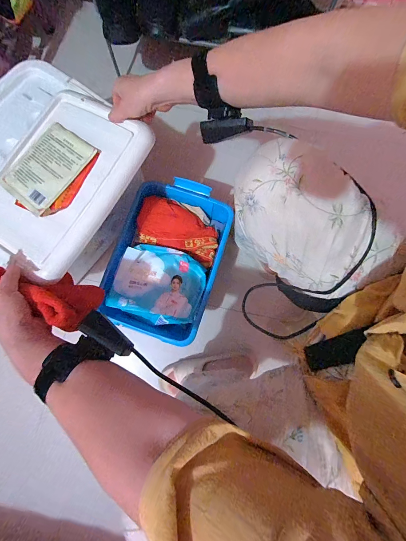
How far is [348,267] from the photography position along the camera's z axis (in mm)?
328

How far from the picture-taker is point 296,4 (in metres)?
0.501

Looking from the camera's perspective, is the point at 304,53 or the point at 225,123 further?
the point at 225,123

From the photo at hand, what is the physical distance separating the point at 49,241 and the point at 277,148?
0.363 metres

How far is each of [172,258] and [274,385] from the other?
0.978 feet

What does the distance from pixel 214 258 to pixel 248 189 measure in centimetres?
27.7

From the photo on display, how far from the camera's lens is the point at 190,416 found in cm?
24.6

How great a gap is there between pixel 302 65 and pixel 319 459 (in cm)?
42.9

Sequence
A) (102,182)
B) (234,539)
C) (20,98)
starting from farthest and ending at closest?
(20,98) > (102,182) > (234,539)

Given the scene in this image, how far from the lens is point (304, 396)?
0.354 m

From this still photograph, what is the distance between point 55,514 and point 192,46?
1.242 meters

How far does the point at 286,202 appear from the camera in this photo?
0.915ft

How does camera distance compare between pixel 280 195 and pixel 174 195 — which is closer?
pixel 280 195

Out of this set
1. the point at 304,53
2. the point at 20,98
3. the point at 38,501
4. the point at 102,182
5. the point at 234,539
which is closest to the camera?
the point at 234,539

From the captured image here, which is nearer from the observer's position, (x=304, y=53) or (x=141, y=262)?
(x=304, y=53)

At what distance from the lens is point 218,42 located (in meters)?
0.609

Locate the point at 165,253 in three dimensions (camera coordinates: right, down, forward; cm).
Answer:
(-8.1, -3.9, 53.8)

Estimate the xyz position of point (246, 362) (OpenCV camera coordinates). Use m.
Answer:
(0.109, 0.228, 0.658)

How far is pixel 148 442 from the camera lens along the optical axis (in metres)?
0.223

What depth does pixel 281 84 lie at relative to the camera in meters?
0.266

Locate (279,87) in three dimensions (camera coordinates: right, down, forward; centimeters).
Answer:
(8.5, -20.5, 26.9)

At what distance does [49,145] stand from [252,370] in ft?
2.121

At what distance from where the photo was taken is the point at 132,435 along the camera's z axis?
0.749ft
